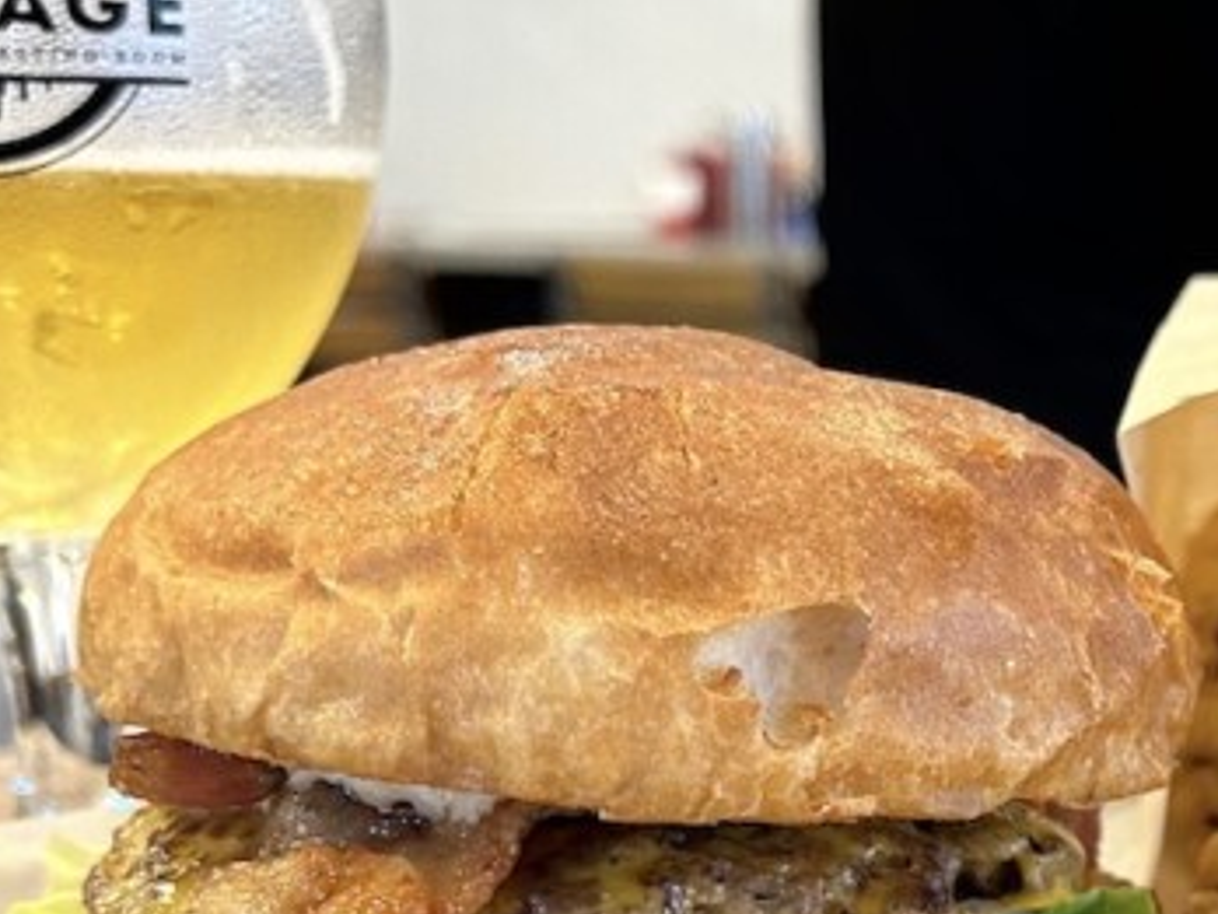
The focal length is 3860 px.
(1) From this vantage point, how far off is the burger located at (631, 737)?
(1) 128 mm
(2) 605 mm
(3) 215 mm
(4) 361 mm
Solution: 4
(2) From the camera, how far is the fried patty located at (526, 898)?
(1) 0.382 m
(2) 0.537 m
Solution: 1
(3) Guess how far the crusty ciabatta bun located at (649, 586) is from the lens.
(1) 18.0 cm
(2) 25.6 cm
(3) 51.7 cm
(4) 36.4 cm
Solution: 4
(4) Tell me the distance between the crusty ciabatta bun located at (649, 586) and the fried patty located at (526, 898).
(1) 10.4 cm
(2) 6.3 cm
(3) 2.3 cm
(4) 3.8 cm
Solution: 4
